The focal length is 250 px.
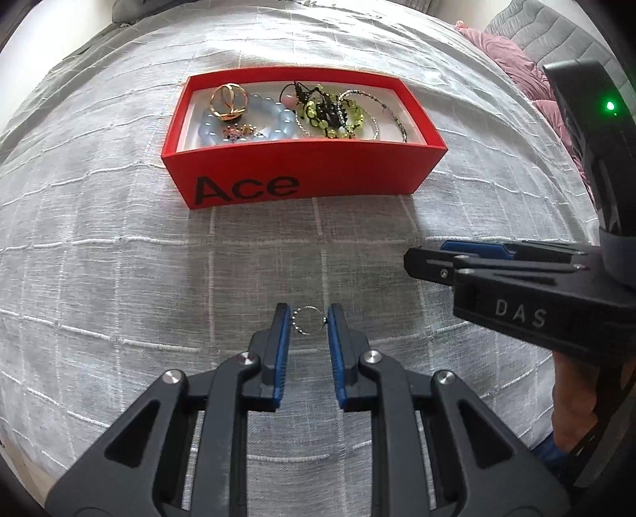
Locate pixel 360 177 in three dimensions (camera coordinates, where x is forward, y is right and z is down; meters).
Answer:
(0.159, 0.035, -0.050)

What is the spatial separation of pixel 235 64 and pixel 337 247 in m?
0.26

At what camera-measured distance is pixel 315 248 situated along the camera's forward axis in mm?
160

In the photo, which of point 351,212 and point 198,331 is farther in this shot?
point 351,212

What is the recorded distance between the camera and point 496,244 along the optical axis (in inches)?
4.94

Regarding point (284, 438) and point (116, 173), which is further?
point (116, 173)

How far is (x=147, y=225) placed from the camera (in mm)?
148

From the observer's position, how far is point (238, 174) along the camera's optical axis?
0.449 ft

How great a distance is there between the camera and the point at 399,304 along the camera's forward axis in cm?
15.5

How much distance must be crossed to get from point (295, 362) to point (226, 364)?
6.9 cm

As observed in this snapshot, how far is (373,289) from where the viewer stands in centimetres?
15.6

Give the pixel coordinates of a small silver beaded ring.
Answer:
[309, 321]

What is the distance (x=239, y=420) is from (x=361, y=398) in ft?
0.12

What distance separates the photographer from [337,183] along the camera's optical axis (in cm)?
16.3

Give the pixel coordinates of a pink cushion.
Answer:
(517, 68)

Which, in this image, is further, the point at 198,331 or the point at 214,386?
the point at 198,331

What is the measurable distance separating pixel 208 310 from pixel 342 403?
10.1 cm

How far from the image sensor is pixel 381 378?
68 mm

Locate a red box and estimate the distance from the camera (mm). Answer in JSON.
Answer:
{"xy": [302, 175], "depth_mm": 149}

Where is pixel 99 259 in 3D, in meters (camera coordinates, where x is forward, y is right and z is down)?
(0.134, -0.155, 0.006)
